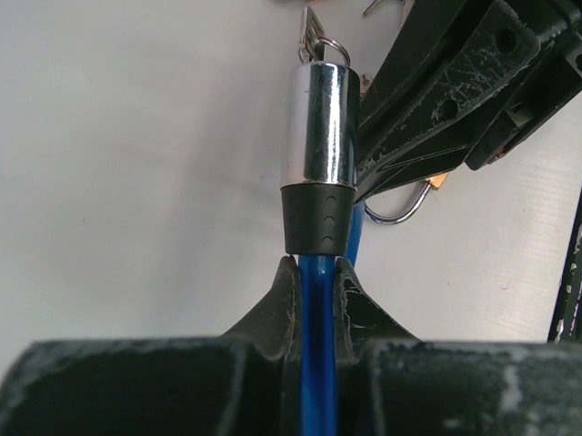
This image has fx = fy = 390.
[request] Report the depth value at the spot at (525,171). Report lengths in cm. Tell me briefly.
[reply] 30.5 cm from the camera.
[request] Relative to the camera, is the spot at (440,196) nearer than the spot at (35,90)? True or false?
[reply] true
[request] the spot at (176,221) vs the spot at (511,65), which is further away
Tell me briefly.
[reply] The spot at (176,221), I'd say.
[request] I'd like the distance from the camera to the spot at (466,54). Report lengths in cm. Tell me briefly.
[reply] About 12.9 cm from the camera.
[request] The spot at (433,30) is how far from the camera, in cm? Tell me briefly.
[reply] Approximately 13.6 cm.
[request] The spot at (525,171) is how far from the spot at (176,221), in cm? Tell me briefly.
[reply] About 30.1 cm apart.
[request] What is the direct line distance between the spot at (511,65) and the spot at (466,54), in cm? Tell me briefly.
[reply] Estimated: 1.7 cm.
